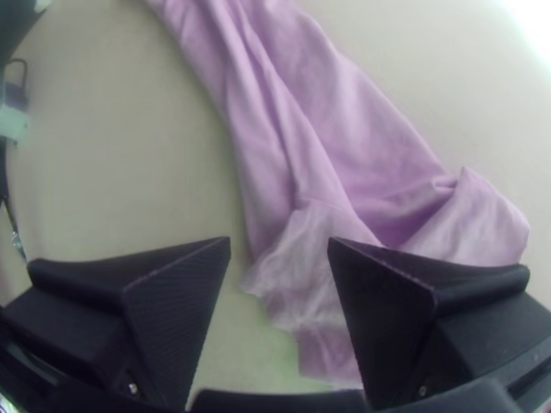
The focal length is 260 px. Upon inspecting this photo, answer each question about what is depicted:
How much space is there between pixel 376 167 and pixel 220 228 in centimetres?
12.9

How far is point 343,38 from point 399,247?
179 millimetres

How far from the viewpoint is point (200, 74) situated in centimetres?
19.1

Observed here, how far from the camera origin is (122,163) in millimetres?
217

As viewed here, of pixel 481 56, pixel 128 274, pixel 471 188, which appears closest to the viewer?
pixel 128 274

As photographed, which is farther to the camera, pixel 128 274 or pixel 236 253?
pixel 236 253

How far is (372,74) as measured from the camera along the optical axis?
18.8 centimetres

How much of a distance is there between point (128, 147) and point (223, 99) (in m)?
0.109

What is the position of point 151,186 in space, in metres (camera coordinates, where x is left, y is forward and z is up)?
(0.109, 0.212, 0.015)

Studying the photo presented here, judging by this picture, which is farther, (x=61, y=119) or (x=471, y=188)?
(x=61, y=119)

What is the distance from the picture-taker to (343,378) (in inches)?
6.00

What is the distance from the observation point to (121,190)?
0.711 feet

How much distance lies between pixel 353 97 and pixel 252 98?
3.21 inches

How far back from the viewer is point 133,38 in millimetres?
222

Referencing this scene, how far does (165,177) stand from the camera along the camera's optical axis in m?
0.210

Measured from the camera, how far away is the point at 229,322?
20.0 cm

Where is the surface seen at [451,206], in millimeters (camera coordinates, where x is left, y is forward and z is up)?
(-113, 143, -3)

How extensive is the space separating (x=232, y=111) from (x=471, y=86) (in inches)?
8.51

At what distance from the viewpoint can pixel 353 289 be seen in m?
0.083

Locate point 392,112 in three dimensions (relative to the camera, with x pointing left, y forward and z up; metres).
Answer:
(-0.093, 0.185, 0.073)

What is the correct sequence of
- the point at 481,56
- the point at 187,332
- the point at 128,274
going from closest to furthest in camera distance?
the point at 128,274 → the point at 187,332 → the point at 481,56

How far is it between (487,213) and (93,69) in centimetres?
41.4

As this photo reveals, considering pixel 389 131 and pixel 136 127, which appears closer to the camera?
pixel 389 131
